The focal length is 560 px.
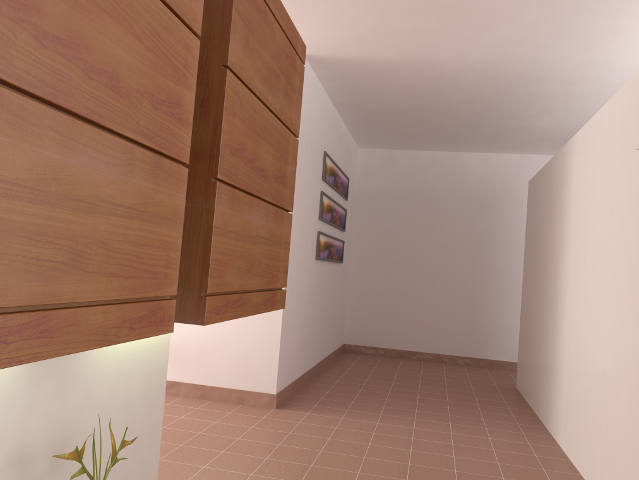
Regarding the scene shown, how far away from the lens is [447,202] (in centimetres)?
667

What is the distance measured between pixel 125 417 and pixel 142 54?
1.29 metres

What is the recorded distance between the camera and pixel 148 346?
6.78ft

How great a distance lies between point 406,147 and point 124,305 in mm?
5762

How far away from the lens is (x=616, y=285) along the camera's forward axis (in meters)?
2.65

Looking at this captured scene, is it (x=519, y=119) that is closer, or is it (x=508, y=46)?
(x=508, y=46)

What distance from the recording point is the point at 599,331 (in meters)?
2.86

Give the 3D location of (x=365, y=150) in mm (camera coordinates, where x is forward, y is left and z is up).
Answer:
(6906, -573, 1098)

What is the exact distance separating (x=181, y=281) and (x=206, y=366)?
2491 millimetres

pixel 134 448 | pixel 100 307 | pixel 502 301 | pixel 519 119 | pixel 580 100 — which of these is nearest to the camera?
pixel 100 307

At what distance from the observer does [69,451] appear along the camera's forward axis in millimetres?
1646

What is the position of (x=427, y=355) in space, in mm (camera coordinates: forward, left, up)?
(6593, -1267, -1352)

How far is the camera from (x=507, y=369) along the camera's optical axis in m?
6.40

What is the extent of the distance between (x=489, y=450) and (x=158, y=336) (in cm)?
218

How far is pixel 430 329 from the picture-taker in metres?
6.61

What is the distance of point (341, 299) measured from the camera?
21.1 feet

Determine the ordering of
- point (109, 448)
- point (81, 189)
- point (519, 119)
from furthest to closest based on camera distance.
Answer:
point (519, 119)
point (109, 448)
point (81, 189)

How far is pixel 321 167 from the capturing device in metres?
4.85

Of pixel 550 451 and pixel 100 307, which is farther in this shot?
pixel 550 451

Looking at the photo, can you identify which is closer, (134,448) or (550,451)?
(134,448)

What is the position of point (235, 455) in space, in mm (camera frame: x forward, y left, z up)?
(2876, 433, -1105)

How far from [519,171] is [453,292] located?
5.26 ft

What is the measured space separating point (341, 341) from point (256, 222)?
4.75 metres
